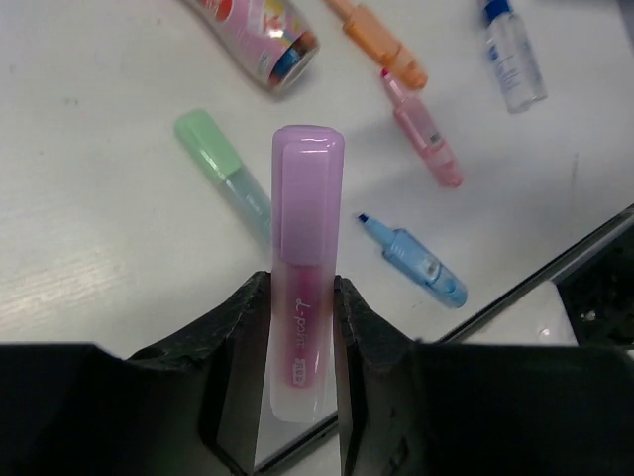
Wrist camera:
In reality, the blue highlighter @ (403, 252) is 2.6 cm wide.
